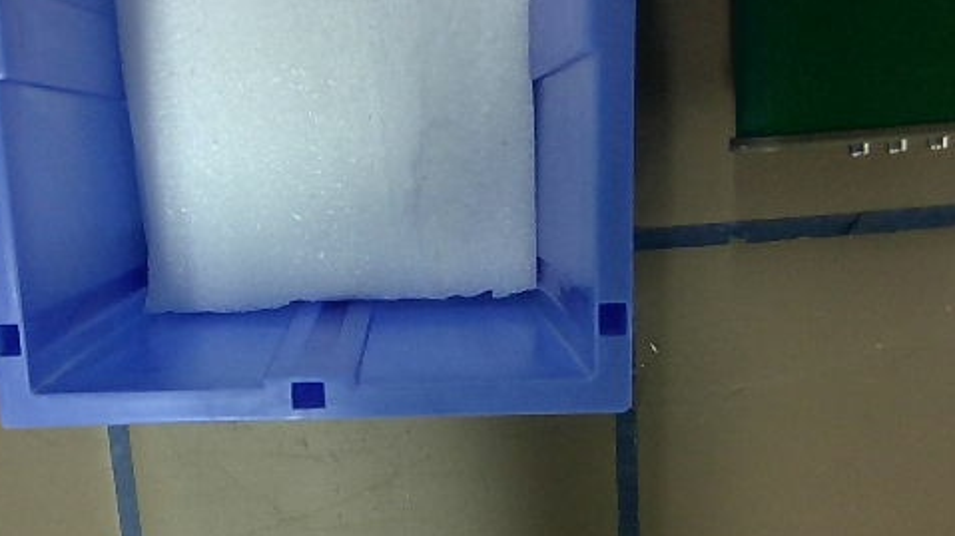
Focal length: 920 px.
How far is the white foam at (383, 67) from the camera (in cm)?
37.4
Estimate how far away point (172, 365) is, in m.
0.329
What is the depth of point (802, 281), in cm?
41.7
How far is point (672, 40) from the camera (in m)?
0.399
